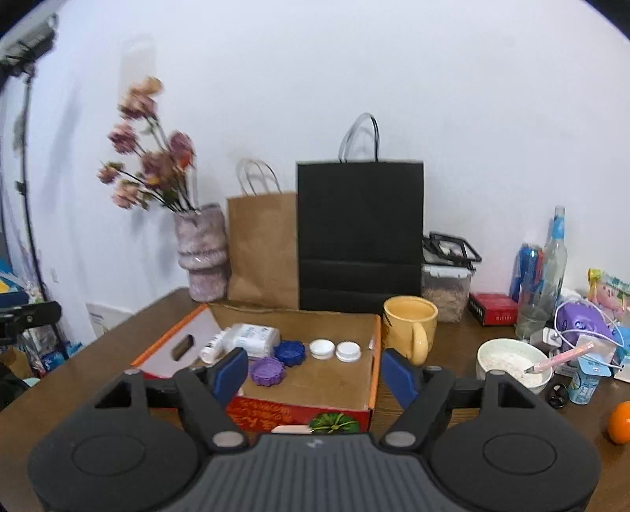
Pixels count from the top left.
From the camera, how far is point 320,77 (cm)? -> Approx. 55.6 cm
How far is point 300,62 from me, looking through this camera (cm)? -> Approx. 55.1 cm
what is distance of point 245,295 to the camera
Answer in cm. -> Approx. 72.0 cm
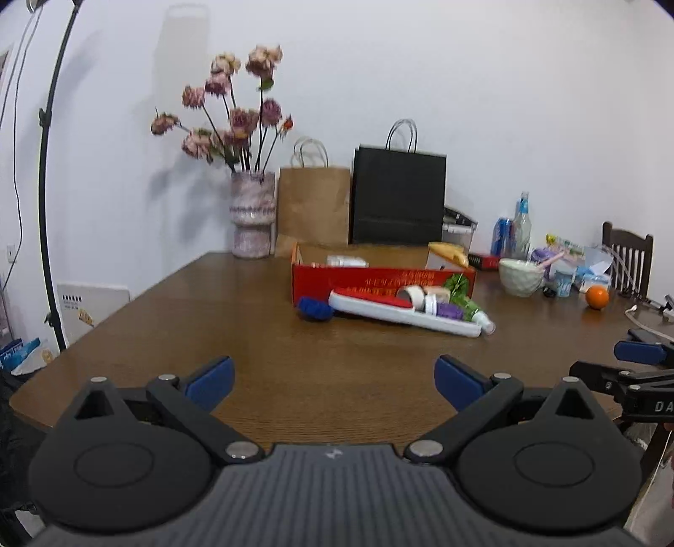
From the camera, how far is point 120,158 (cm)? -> Approx. 84.4 cm
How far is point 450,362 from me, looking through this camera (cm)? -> Approx. 12.5 cm
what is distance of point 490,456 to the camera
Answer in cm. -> Approx. 5.2 cm
